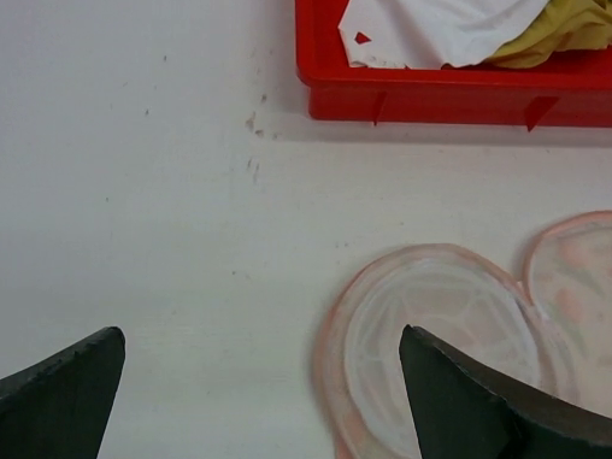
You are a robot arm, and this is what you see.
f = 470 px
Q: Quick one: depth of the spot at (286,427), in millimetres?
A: approx. 332mm
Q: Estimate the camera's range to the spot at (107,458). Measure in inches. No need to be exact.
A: approx. 12in
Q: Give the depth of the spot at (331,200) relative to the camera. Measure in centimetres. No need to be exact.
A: approx. 41cm
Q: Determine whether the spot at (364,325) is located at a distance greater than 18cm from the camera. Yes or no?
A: yes
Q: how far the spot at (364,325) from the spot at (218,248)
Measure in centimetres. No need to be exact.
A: approx. 13cm
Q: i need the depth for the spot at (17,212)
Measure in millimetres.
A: approx. 378mm
